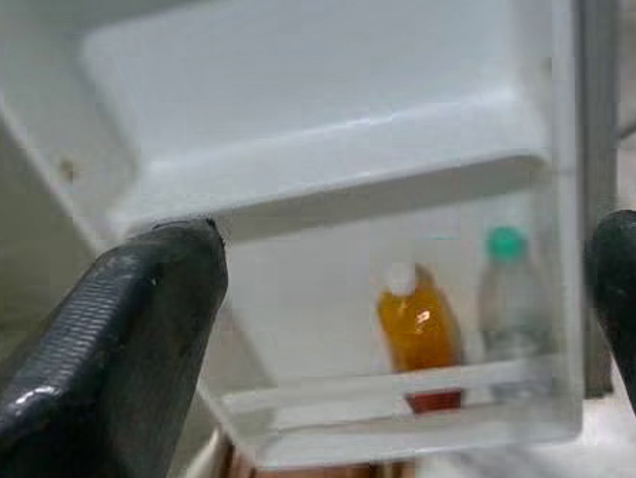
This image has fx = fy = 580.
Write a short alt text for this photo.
Two bottles in a white fridge door shelf

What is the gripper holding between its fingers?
Nothing that can be seen

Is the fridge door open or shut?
The fridge door is open.

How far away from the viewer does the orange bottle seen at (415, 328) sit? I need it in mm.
531 mm

